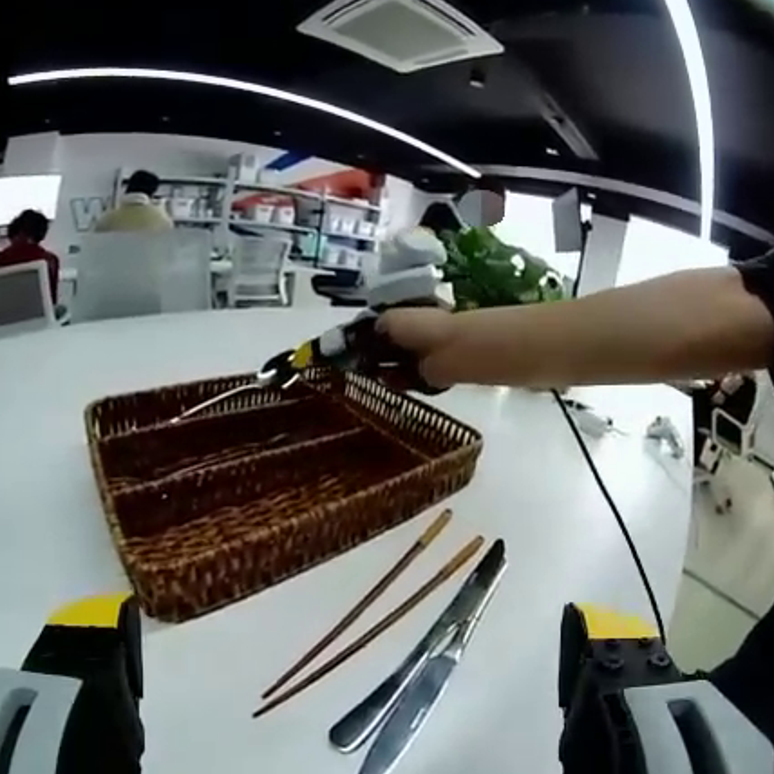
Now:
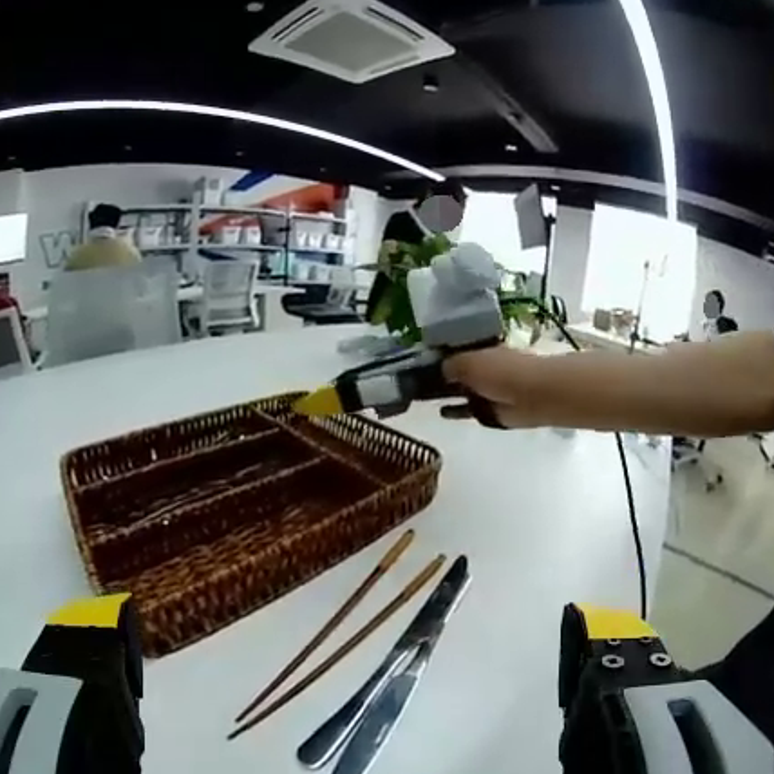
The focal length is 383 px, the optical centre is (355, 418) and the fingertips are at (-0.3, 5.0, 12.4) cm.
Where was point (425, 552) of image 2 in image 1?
[464, 532]
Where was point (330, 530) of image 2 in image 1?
[371, 500]
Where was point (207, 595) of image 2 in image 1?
[241, 557]
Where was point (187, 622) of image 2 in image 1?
[216, 586]
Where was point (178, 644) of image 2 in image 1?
[203, 609]
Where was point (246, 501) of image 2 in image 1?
[284, 464]
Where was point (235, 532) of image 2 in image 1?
[269, 496]
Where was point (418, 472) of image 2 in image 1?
[459, 451]
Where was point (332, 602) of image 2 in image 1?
[370, 575]
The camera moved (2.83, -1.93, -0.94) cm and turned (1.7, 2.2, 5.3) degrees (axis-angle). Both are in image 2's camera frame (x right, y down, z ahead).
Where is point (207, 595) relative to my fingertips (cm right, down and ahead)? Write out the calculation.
Same point in image 1: (241, 557)
Lens distortion: too large to triangulate
Estimated depth ≈ 21.1 cm
Right of the camera ≈ -9.4 cm
Down from the camera ≈ 11.2 cm
From the fingertips = (right, down, depth) - fingertips = (-9.4, 11.2, 21.1) - (-0.3, 5.0, 12.4) = (-9.1, 6.2, 8.7) cm
Between the fingers? no
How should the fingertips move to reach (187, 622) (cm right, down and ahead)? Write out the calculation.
Same point in image 1: (216, 586)
Lens distortion: too large to triangulate
Estimated depth ≈ 20.4 cm
Right of the camera ≈ -10.9 cm
Down from the camera ≈ 13.2 cm
From the fingertips = (right, down, depth) - fingertips = (-10.9, 13.2, 20.4) - (-0.3, 5.0, 12.4) = (-10.6, 8.2, 8.0) cm
Between the fingers? no
